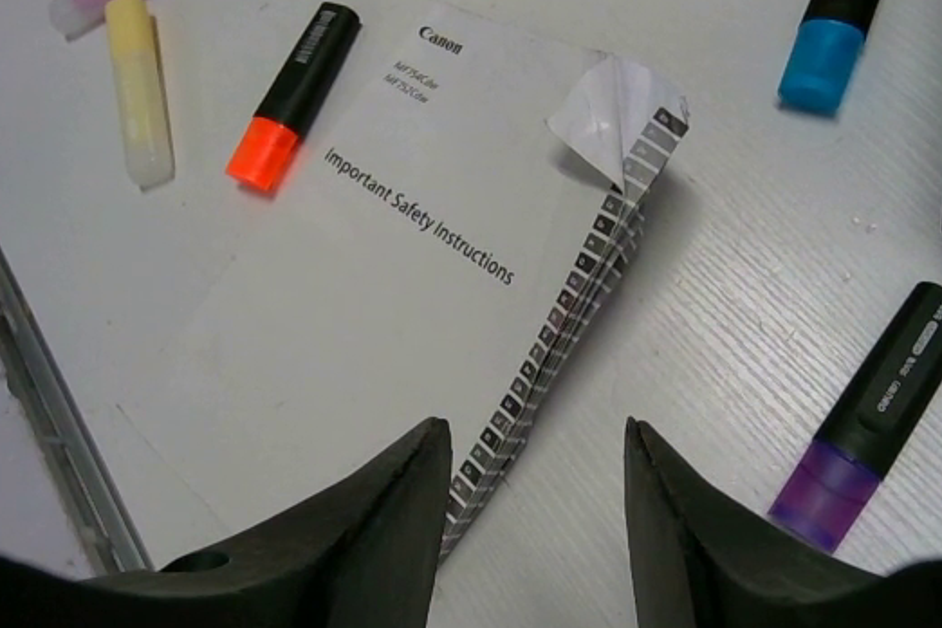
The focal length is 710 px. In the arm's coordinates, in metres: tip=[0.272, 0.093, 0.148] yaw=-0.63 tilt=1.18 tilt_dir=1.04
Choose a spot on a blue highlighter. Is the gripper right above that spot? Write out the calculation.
Blue highlighter: pixel (840, 15)
Spot straight below the gripper: (630, 495)
Error right in the image ≈ 0.094 m
Error up in the image ≈ 0.192 m
Image right, in the arm's axes = (cos(yaw), sin(yaw)) = (cos(-0.63), sin(-0.63)) = (0.808, -0.589)
Image up, in the arm's axes = (-sin(yaw), cos(yaw)) = (0.589, 0.808)
Move = error right × image right + error up × image up = 0.094 × (0.808, -0.589) + 0.192 × (0.589, 0.808) = (0.189, 0.100) m
New position = tip + move = (0.272, 0.093) + (0.189, 0.100) = (0.461, 0.193) m
Length of the move = √(0.189² + 0.100²) = 0.214 m
Lined up (within 0.02 m)? 0.214 ≥ 0.02, so no
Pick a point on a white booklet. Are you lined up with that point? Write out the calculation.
White booklet: pixel (446, 239)
Spot straight below the gripper: (630, 495)
Error right in the image ≈ -0.078 m
Error up in the image ≈ 0.112 m
Image right, in the arm's axes = (cos(yaw), sin(yaw)) = (cos(-0.63), sin(-0.63)) = (0.808, -0.589)
Image up, in the arm's axes = (-sin(yaw), cos(yaw)) = (0.589, 0.808)
Move = error right × image right + error up × image up = -0.078 × (0.808, -0.589) + 0.112 × (0.589, 0.808) = (0.003, 0.136) m
New position = tip + move = (0.272, 0.093) + (0.003, 0.136) = (0.275, 0.229) m
Length of the move = √(0.003² + 0.136²) = 0.136 m
Lined up (within 0.02 m)? 0.136 ≥ 0.02, so no
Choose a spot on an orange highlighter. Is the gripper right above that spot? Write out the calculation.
Orange highlighter: pixel (282, 121)
Spot straight below the gripper: (630, 495)
Error right in the image ≈ -0.169 m
Error up in the image ≈ 0.184 m
Image right, in the arm's axes = (cos(yaw), sin(yaw)) = (cos(-0.63), sin(-0.63)) = (0.808, -0.589)
Image up, in the arm's axes = (-sin(yaw), cos(yaw)) = (0.589, 0.808)
Move = error right × image right + error up × image up = -0.169 × (0.808, -0.589) + 0.184 × (0.589, 0.808) = (-0.028, 0.248) m
New position = tip + move = (0.272, 0.093) + (-0.028, 0.248) = (0.244, 0.341) m
Length of the move = √((-0.028)² + 0.248²) = 0.250 m
Lined up (within 0.02 m)? 0.250 ≥ 0.02, so no
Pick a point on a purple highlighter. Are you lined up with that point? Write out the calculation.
Purple highlighter: pixel (876, 415)
Spot straight below the gripper: (630, 495)
Error right in the image ≈ 0.091 m
Error up in the image ≈ 0.025 m
Image right, in the arm's axes = (cos(yaw), sin(yaw)) = (cos(-0.63), sin(-0.63)) = (0.808, -0.589)
Image up, in the arm's axes = (-sin(yaw), cos(yaw)) = (0.589, 0.808)
Move = error right × image right + error up × image up = 0.091 × (0.808, -0.589) + 0.025 × (0.589, 0.808) = (0.088, -0.033) m
New position = tip + move = (0.272, 0.093) + (0.088, -0.033) = (0.360, 0.060) m
Length of the move = √(0.088² + (-0.033)²) = 0.094 m
Lined up (within 0.02 m)? 0.094 ≥ 0.02, so no
